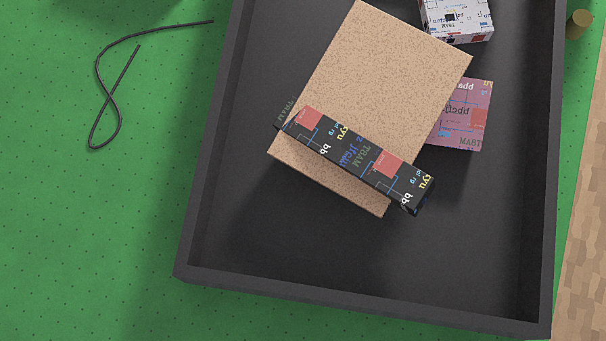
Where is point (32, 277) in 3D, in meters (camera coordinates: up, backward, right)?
(-0.126, -0.714, -0.318)

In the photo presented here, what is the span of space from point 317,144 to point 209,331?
0.249 metres

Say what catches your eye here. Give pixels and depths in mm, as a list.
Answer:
- box [358,157]: 665 mm
- cylinder [577,24]: 774 mm

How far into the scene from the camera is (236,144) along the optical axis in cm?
75.9

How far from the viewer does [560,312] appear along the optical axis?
5.244 ft

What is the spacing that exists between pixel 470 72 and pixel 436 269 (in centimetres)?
26.3

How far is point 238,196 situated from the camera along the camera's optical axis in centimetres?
74.0

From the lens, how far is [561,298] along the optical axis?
5.278ft

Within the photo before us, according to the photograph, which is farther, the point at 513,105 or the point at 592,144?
the point at 592,144

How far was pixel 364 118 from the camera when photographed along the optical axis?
0.684 metres

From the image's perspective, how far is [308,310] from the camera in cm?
70.5

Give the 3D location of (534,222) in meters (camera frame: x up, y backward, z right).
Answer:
(-0.059, -0.688, 0.263)

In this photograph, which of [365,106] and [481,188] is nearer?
[365,106]

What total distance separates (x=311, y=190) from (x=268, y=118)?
0.108 metres

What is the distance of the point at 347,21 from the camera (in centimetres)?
70.1

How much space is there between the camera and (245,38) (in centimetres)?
78.8

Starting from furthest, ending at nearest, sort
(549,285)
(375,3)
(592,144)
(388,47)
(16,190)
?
(592,144)
(375,3)
(16,190)
(388,47)
(549,285)

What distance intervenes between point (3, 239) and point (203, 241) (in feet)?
0.794
